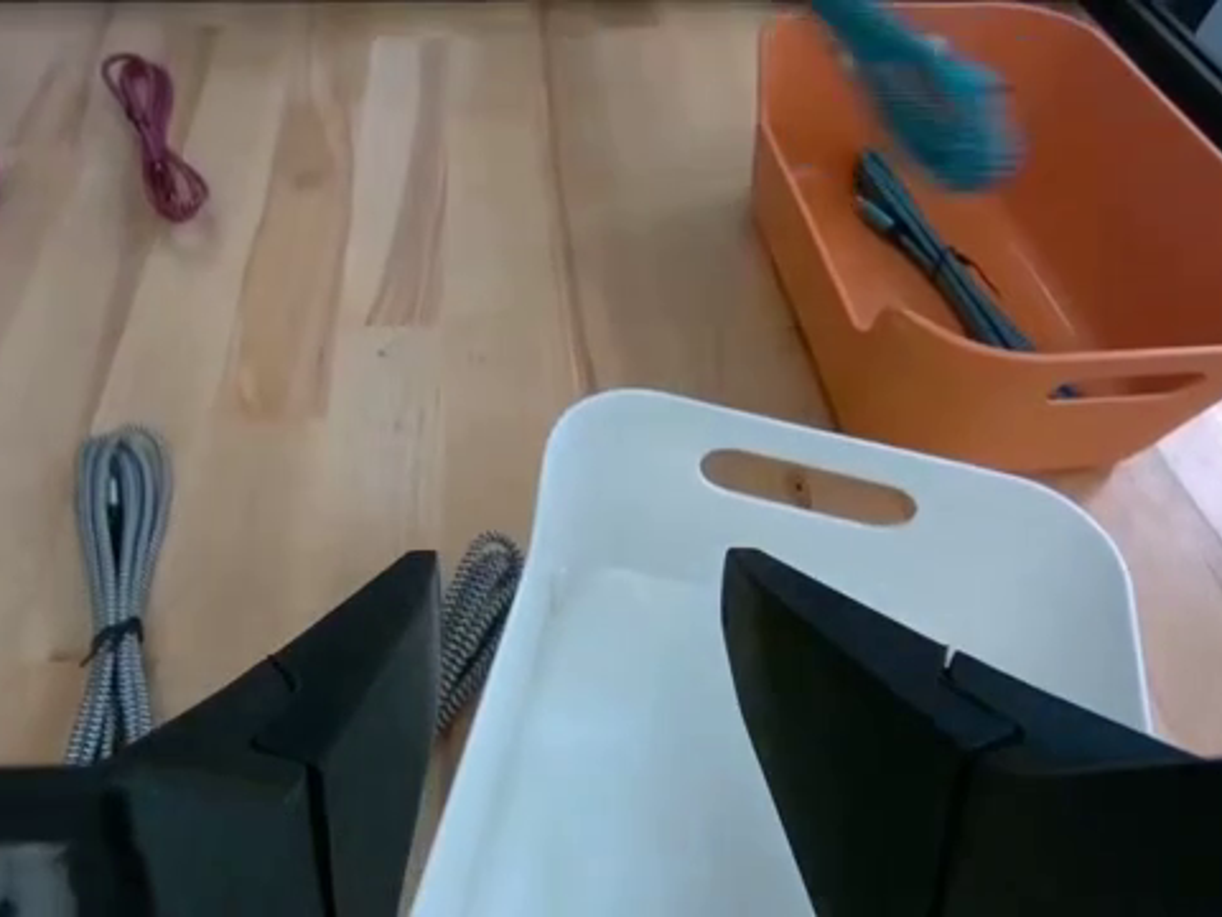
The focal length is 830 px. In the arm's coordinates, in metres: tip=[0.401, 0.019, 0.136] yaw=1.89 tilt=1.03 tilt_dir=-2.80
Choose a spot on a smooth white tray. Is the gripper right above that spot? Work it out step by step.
Smooth white tray: pixel (609, 818)
Where the gripper would land: (579, 858)
Error right in the picture ≈ 0.009 m
Error up in the picture ≈ 0.010 m
Picture right, in the arm's axes = (cos(yaw), sin(yaw)) = (cos(1.89), sin(1.89)) = (-0.314, 0.949)
Picture up, in the arm's axes = (-sin(yaw), cos(yaw)) = (-0.949, -0.314)
Move = error right × picture right + error up × picture up = 0.009 × (-0.314, 0.949) + 0.010 × (-0.949, -0.314) = (-0.012, 0.005) m
Target = tip + move = (0.401, 0.019) + (-0.012, 0.005) = (0.389, 0.024) m
Length of the move = √((-0.012)² + 0.005²) = 0.013 m
Lined up (within 0.02 m)? 0.013 < 0.02, so yes
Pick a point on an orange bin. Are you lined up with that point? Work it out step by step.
Orange bin: pixel (1164, 281)
Where the gripper would land: (579, 858)
Error right in the picture ≈ 0.226 m
Error up in the picture ≈ 0.192 m
Picture right, in the arm's axes = (cos(yaw), sin(yaw)) = (cos(1.89), sin(1.89)) = (-0.314, 0.949)
Picture up, in the arm's axes = (-sin(yaw), cos(yaw)) = (-0.949, -0.314)
Move = error right × picture right + error up × picture up = 0.226 × (-0.314, 0.949) + 0.192 × (-0.949, -0.314) = (-0.253, 0.154) m
Target = tip + move = (0.401, 0.019) + (-0.253, 0.154) = (0.148, 0.173) m
Length of the move = √((-0.253)² + 0.154²) = 0.296 m
Lined up (within 0.02 m)? 0.296 ≥ 0.02, so no
